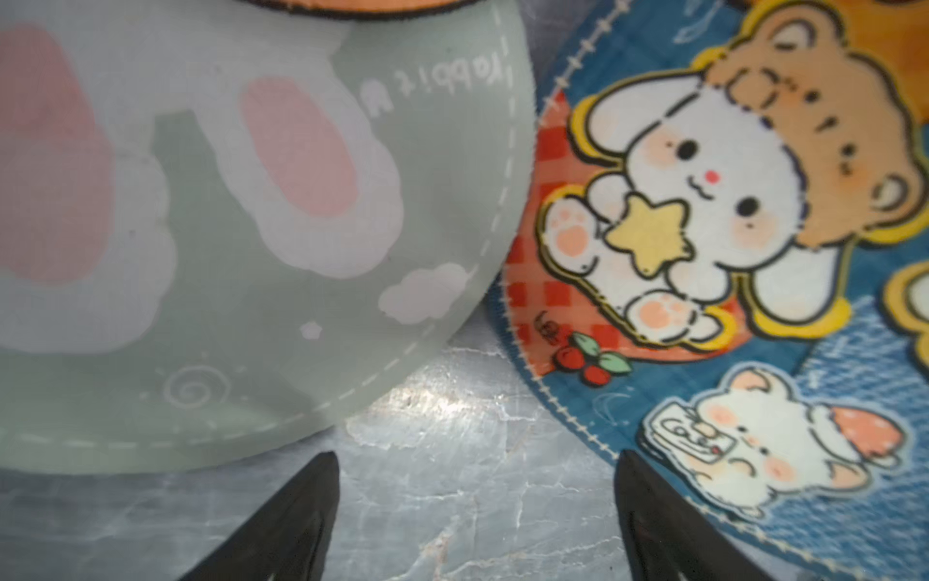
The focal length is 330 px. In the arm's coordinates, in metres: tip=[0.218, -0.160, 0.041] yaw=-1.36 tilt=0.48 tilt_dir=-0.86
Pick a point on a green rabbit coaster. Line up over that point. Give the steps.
Green rabbit coaster: pixel (252, 252)
Going straight down, the gripper lands at: (434, 414)
Error right in the picture: about -0.049 m
Error up in the picture: about 0.059 m
Picture right, in the arm's axes = (cos(yaw), sin(yaw)) = (cos(-1.36), sin(-1.36)) = (0.209, -0.978)
Picture up, in the arm's axes = (-sin(yaw), cos(yaw)) = (0.978, 0.209)
Move = error right * picture right + error up * picture up = -0.049 * (0.209, -0.978) + 0.059 * (0.978, 0.209) = (0.047, 0.060) m
Target = tip + move = (0.218, -0.160) + (0.047, 0.060) = (0.265, -0.100) m
Distance to move = sqrt(0.047^2 + 0.060^2) = 0.076 m
Already lined up (within 0.02 m)? 0.076 >= 0.02, so no
